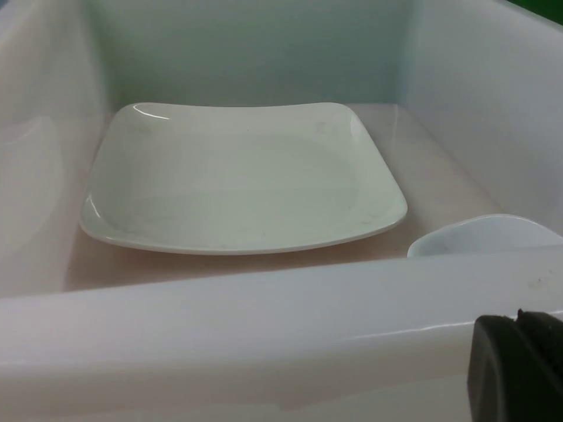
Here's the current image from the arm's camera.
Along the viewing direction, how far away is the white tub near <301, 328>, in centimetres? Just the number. 13.3
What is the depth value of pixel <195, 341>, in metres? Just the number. 0.130
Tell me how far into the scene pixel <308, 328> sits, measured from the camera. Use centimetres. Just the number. 13.2
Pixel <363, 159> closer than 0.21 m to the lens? No
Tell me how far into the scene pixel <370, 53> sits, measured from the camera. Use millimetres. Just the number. 590
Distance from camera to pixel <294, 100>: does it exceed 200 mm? Yes
